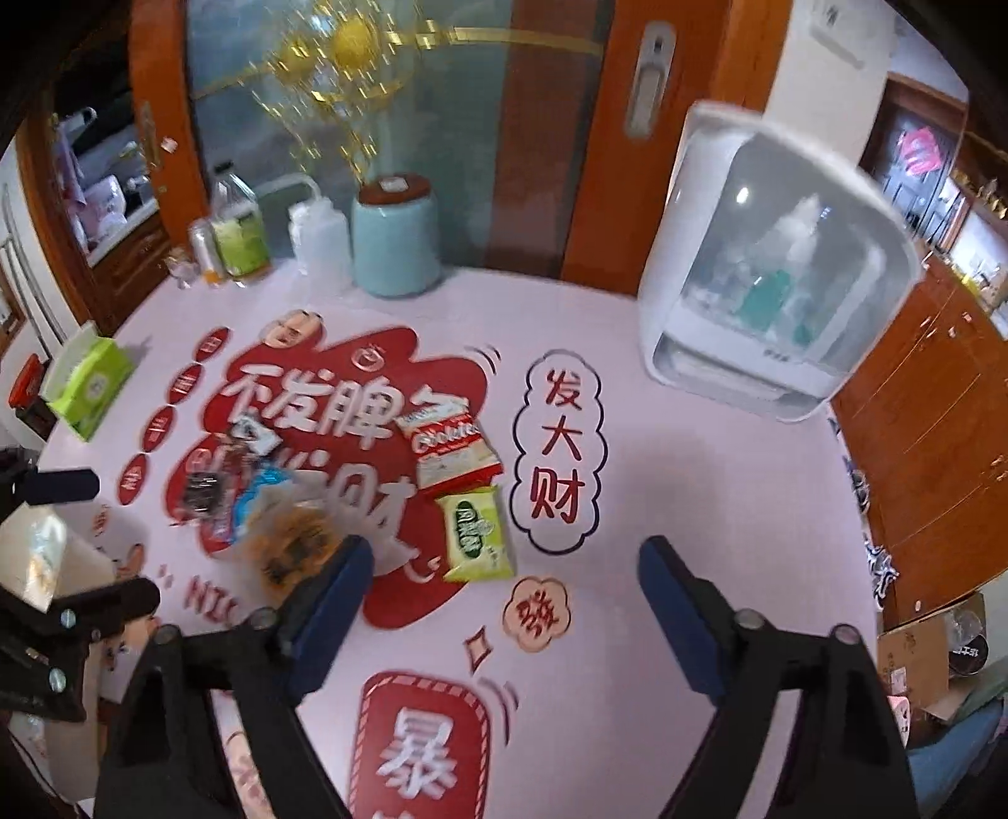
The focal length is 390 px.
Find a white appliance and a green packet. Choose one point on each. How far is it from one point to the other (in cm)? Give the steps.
White appliance: at (782, 263), depth: about 26.2 cm
Green packet: at (477, 552), depth: about 26.3 cm
Difference across the image: about 36.7 cm
Depth difference = 26.3 - 26.2 = 0.1 cm
Total distance = sqrt(difference across the image^2 + depth difference^2) = sqrt(36.7^2 + 0.1^2) = 36.7 cm
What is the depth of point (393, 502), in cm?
29.6
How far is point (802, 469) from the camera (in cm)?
35.2
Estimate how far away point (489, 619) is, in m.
0.252
